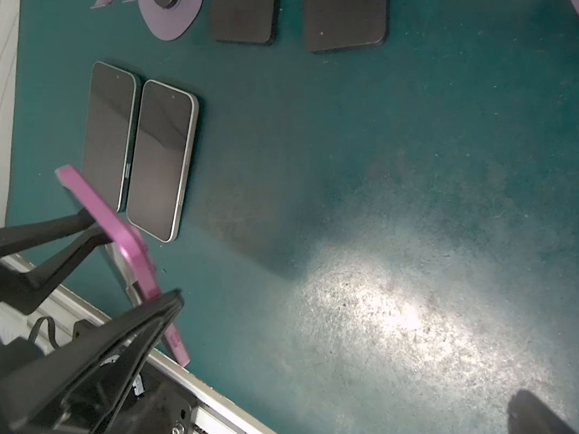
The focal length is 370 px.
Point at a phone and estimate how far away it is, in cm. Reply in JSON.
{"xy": [166, 124], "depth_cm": 36.8}
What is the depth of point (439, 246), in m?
0.279
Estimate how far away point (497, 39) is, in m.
0.251
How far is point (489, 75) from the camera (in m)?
0.255
